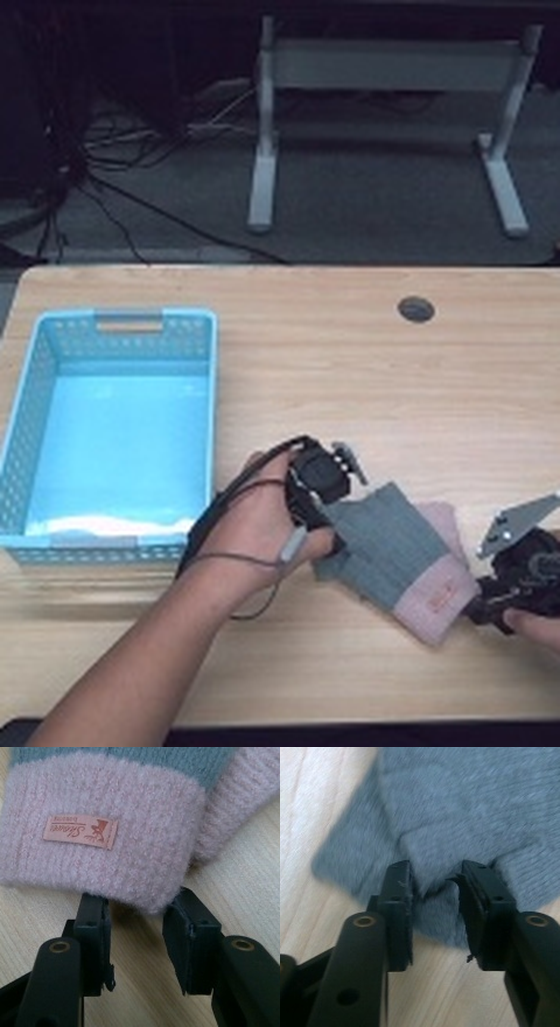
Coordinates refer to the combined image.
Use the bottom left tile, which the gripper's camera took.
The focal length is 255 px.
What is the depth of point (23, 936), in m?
0.115
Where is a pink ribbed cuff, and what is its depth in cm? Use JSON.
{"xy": [100, 858], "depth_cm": 9.6}
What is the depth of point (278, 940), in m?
0.106
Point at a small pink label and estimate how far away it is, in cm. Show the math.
Position in the image: (81, 831)
Edge pixels: (78, 843), (82, 814)
Size in the image = √((82 − 78)² + (843 − 814)²) = 29 px
Real size ≈ 1.1 cm
Depth = focal length × real size / size in the image = 255 × 1.1 / 29 = 9.7 cm
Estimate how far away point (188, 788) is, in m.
0.091
